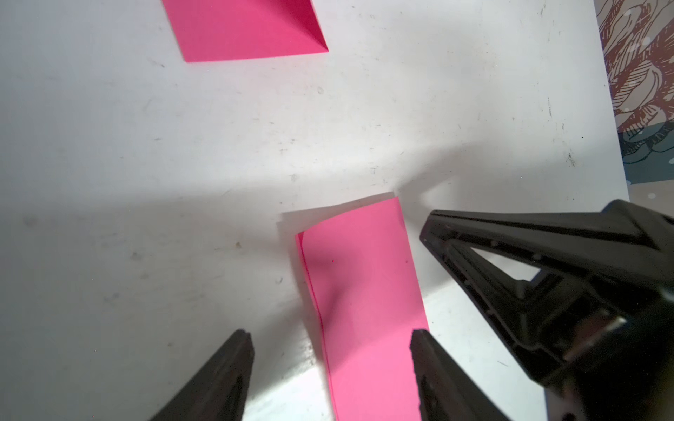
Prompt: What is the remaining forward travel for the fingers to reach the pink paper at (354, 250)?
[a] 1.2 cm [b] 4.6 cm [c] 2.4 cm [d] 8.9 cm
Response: [b] 4.6 cm

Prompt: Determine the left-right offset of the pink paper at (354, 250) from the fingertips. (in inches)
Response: right: 0.5 in

